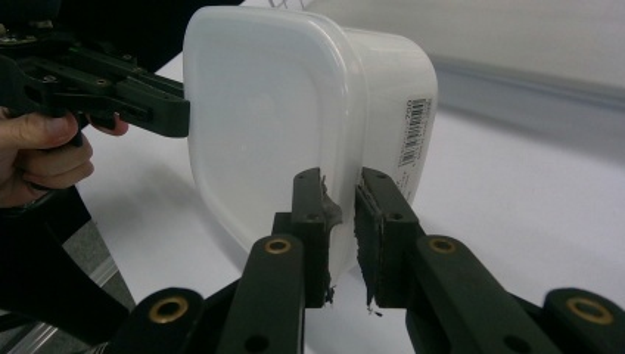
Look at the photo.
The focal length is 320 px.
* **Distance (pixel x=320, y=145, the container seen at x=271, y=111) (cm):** 4.1
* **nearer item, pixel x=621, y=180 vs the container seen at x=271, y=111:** container seen at x=271, y=111
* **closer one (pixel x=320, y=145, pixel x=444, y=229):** pixel x=320, y=145
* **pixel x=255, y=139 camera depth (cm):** 16.6
